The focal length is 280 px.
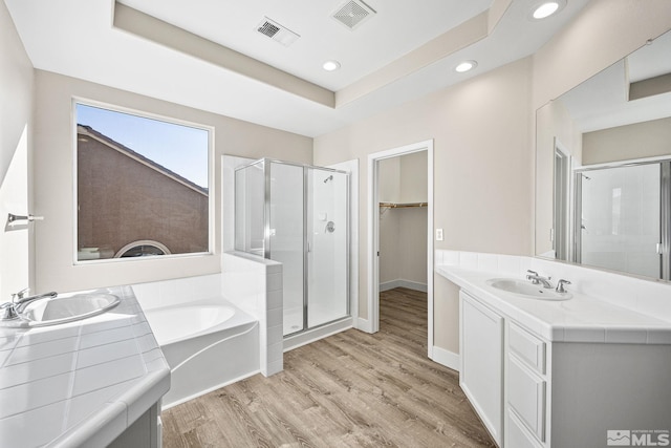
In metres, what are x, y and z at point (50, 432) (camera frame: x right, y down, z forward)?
(-0.59, 0.43, 0.57)

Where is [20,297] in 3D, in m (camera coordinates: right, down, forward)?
(-1.52, 0.36, 1.35)

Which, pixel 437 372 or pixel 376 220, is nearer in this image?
pixel 437 372

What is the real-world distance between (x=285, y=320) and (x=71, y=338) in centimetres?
214

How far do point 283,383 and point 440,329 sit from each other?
1.50 metres

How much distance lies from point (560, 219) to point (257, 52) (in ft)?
8.54

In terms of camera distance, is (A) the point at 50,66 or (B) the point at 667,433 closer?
(B) the point at 667,433

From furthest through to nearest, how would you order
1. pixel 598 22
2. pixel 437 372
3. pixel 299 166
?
pixel 299 166, pixel 437 372, pixel 598 22

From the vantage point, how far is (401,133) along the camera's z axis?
2.96 m

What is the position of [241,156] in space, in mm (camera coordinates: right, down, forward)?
(-1132, -810, 3359)

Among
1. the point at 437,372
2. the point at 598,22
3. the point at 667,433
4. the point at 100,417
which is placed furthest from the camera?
the point at 437,372

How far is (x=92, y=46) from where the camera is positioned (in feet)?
6.40

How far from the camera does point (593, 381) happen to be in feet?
3.84

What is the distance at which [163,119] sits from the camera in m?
2.86

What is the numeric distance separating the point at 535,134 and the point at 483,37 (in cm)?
79

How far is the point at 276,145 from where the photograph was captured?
3.67 m

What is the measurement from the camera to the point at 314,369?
8.25ft

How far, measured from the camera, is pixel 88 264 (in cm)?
246

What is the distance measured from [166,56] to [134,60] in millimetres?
274

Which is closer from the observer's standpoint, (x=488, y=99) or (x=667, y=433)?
(x=667, y=433)

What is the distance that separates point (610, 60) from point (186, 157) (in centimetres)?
349

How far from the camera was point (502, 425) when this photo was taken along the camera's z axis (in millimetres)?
1549

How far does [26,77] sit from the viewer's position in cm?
198
